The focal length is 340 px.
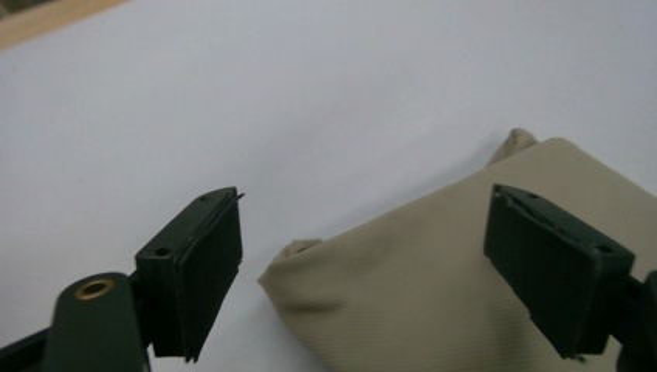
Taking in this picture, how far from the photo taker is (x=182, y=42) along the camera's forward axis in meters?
0.23

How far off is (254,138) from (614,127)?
0.633 ft

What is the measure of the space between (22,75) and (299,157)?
0.678 feet

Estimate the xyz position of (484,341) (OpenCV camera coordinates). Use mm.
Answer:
(45, 45, 95)

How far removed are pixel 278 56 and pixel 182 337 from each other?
0.19 metres

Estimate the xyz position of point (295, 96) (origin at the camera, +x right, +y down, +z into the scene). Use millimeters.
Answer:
(-19, -53, 201)

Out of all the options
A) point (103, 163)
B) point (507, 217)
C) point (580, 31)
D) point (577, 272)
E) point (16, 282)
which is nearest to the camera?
point (577, 272)

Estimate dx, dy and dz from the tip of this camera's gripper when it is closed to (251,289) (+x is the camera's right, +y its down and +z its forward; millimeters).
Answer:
(-43, 37, 30)

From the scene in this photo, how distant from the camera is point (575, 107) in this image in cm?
18.6

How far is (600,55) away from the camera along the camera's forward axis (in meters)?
0.21

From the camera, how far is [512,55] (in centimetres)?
21.1

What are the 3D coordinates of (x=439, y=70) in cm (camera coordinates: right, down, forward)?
(6.9, -7.1, 20.7)

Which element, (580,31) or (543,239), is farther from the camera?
(580,31)

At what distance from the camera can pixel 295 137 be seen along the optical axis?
185 millimetres

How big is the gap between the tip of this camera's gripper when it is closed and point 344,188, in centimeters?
5.4

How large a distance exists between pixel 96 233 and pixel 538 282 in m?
0.18

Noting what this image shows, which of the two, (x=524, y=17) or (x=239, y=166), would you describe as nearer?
(x=239, y=166)

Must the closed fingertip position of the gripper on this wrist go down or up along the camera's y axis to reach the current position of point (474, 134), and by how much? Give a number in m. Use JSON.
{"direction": "up", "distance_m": 0.034}

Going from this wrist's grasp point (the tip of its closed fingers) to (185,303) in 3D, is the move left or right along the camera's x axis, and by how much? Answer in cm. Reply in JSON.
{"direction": "left", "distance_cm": 3.9}

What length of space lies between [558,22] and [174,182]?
265 millimetres

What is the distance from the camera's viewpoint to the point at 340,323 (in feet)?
0.33

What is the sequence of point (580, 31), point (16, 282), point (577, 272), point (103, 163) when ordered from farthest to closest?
point (580, 31), point (103, 163), point (16, 282), point (577, 272)

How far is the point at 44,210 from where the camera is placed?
0.17 metres

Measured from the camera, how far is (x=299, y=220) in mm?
158

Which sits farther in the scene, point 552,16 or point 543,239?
point 552,16

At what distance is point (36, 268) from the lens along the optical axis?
152mm

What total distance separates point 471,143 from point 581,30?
0.13 metres
